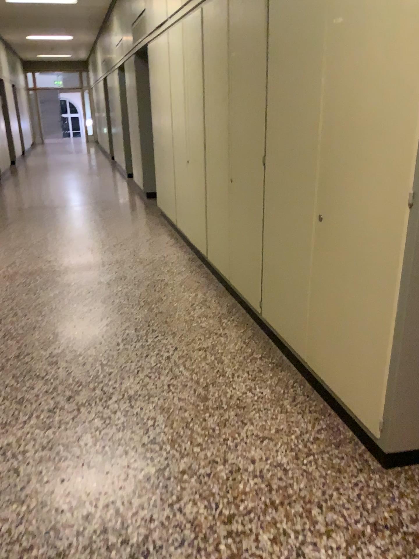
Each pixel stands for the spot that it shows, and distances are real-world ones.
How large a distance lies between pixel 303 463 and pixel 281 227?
1.23 meters

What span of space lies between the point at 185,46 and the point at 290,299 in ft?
9.02

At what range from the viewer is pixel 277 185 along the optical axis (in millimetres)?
2568

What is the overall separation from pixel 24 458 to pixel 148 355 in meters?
0.98

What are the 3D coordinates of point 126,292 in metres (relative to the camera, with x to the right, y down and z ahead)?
(-0.68, 0.16, 3.84)

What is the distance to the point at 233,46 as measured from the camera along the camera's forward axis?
3.02m

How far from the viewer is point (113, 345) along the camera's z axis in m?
3.03

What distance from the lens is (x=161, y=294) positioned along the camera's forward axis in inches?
149

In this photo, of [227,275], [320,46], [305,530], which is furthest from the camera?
[227,275]

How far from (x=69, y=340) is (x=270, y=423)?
1523 mm

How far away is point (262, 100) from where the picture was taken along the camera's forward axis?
8.69 ft

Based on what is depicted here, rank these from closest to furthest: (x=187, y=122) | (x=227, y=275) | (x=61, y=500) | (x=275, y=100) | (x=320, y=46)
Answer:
(x=61, y=500) < (x=320, y=46) < (x=275, y=100) < (x=227, y=275) < (x=187, y=122)

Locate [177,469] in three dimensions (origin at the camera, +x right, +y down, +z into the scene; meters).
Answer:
(-0.14, 0.84, 1.98)

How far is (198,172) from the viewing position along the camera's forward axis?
405cm

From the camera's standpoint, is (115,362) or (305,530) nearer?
(305,530)

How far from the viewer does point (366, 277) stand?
183 centimetres

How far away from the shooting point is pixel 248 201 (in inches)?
117

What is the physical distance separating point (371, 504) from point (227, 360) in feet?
3.95

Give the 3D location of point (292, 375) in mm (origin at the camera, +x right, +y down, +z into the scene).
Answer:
(475, 579, 2623)

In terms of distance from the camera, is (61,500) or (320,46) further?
(320,46)

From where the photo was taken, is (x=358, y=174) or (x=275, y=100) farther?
(x=275, y=100)

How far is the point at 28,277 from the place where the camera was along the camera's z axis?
4.23 metres

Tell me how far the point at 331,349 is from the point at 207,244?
2.05 m
